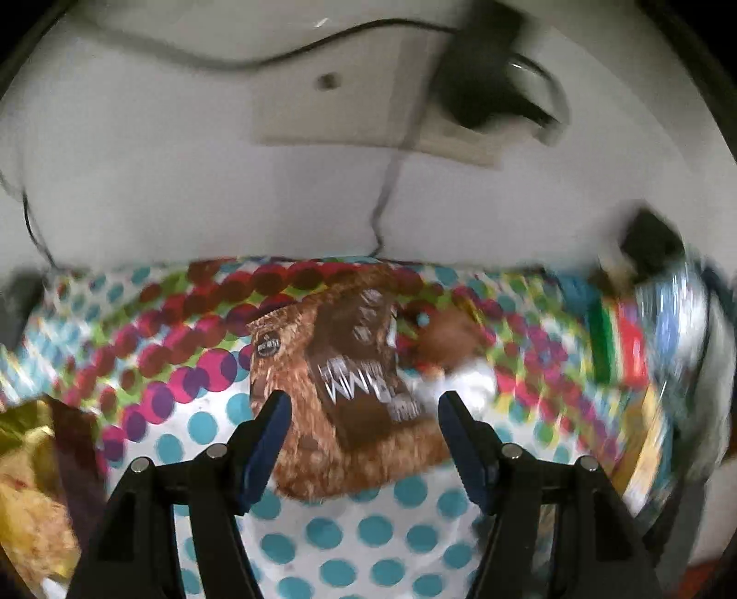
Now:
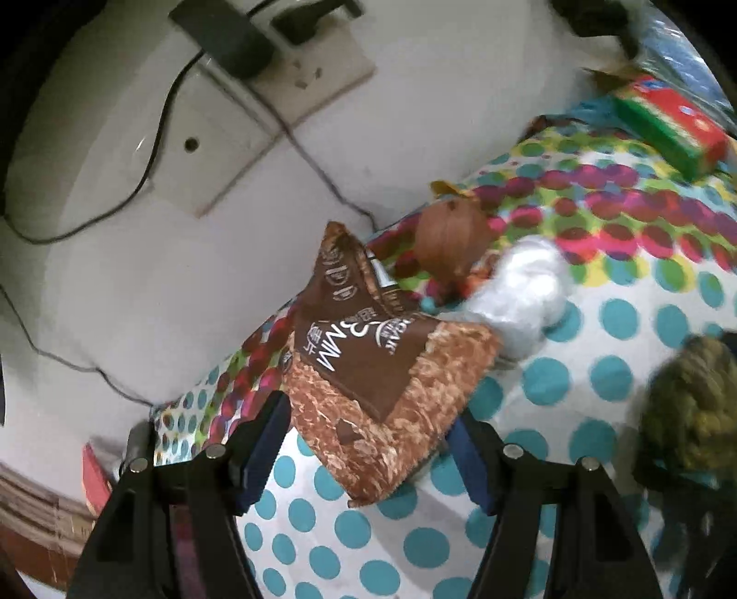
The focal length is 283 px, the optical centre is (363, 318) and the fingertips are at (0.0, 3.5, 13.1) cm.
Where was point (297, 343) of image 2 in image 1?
[311, 357]
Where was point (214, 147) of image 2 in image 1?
[339, 106]
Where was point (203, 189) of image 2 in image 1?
[292, 126]
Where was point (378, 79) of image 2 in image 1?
[496, 175]
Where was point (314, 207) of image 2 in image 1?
[348, 209]
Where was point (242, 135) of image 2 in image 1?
[370, 120]
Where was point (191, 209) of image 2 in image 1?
[261, 130]
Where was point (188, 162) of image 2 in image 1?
[307, 93]
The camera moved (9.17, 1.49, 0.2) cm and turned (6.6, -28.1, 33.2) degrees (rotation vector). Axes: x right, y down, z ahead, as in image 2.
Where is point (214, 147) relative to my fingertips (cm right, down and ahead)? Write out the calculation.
In image 1: (339, 106)
Lens distortion: too large to triangulate
Depth by eye ≈ 14.7 cm
Right of the camera ≈ -10.2 cm
Down from the camera ≈ -11.6 cm
Offset = (right, down, depth) - fingertips = (-10.2, -11.6, 14.7) - (0.0, 3.5, 13.1) = (-10.2, -15.1, 1.6) cm
Would the fingertips close on that exact spot? no
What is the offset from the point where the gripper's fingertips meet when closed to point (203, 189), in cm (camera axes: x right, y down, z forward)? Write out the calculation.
In image 1: (292, 126)
Lens distortion: noticeable, but triangulation still works here
Without the rotation = (292, 126) rotated by (-6.6, 28.1, -33.2) degrees = (352, 205)
Disparity in x = 352 - 203 = 149 px
Pixels from centre = 352 - 363 = -11 px
Depth = (focal length · move right - pixels from centre · move ahead) / disparity = (283 · 9.17 - (-11) · 0.2) / 149 = (2595.11 - (-2.2)) / 149 = 2597.31 / 149 = 17.4 cm
Right of the camera ≈ -12.2 cm
Down from the camera ≈ -9.8 cm
Offset = (right, down, depth) - fingertips = (-12.2, -9.8, 17.4) - (0.0, 3.5, 13.1) = (-12.2, -13.3, 4.3) cm
Would the fingertips close on that exact spot? no
